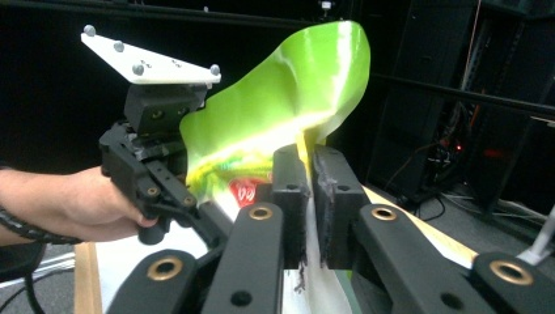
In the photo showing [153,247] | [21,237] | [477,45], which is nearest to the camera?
[21,237]

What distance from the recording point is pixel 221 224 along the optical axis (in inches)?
6.24

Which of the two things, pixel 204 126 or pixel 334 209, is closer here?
pixel 334 209

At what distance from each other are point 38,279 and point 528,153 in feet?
8.290

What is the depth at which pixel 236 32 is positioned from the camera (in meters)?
1.208

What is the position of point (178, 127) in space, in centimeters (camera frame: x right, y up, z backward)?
(-7.4, 2.3, -21.5)

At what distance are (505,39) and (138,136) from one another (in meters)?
2.094

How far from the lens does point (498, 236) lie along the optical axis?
1.550 metres

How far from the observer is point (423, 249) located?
6.0 centimetres

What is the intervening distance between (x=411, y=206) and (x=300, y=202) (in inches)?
73.46

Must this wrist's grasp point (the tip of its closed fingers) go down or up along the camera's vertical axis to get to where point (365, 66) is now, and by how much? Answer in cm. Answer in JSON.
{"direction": "up", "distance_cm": 4.4}

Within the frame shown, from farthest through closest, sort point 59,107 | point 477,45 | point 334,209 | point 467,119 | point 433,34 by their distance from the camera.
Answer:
point 467,119 → point 477,45 → point 433,34 → point 59,107 → point 334,209

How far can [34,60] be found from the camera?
0.929m

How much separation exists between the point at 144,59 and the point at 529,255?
6.012 ft

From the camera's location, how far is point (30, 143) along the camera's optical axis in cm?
102.1

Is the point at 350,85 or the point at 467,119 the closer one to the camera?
the point at 350,85

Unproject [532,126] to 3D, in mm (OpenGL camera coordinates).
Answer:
(1206, 149, -1329)

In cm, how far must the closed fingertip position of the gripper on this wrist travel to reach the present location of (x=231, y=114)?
7.2

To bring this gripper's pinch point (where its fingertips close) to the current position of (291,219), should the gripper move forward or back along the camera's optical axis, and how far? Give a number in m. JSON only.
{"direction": "back", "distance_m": 0.031}

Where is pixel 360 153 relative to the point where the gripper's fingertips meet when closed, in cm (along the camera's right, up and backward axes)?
(48.7, 3.2, -156.0)

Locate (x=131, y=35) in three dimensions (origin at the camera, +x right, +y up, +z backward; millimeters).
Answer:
(-526, 443, -1026)

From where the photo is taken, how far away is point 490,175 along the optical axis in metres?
1.620

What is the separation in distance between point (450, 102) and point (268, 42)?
1117 mm

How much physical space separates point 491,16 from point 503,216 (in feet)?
3.790

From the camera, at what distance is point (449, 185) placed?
193.3 cm

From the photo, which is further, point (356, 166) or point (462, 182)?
point (462, 182)

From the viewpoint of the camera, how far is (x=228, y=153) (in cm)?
16.3
